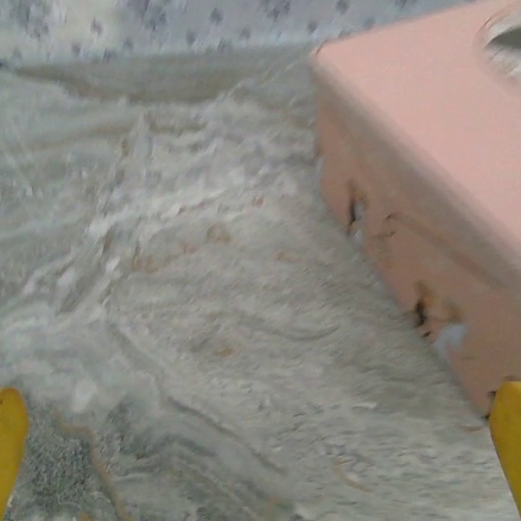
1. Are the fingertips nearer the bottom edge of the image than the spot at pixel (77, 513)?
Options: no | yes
no
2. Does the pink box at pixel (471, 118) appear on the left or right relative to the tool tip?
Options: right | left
right
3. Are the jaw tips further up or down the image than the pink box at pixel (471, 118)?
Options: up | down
down
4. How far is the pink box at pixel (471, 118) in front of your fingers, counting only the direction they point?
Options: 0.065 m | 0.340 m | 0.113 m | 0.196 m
0.113 m
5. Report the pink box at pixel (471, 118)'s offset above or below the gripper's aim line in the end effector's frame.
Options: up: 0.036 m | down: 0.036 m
up: 0.036 m
